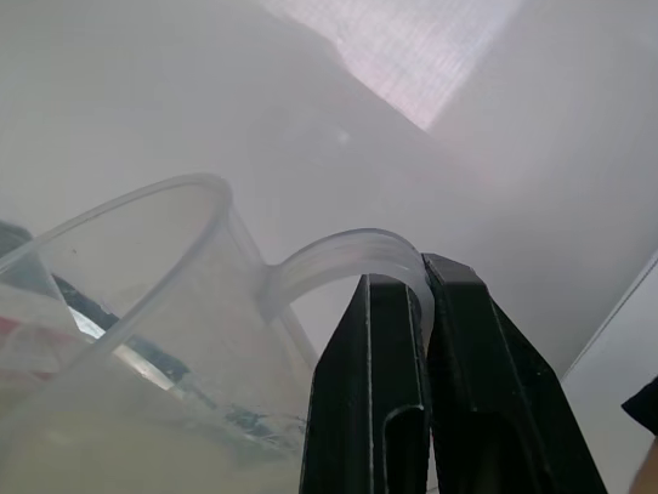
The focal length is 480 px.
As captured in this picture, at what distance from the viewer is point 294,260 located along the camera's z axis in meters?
0.096

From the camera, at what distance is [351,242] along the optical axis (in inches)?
3.77

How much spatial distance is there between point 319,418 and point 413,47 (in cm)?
57.5

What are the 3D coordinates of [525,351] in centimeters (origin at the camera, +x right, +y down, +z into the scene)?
(2.8, 1.5, 6.9)

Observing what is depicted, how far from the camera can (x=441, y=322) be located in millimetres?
73

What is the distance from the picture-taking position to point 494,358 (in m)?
0.066

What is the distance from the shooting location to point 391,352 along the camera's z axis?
0.067 metres

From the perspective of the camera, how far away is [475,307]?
0.242ft

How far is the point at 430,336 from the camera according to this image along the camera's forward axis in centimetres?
7.7

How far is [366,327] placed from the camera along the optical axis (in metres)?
0.071

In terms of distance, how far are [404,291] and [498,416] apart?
25 mm

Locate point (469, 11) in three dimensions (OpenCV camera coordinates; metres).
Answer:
(0.167, -0.280, 0.557)

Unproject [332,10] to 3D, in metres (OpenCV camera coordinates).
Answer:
(0.003, -0.264, 0.523)

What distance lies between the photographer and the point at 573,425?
62 millimetres
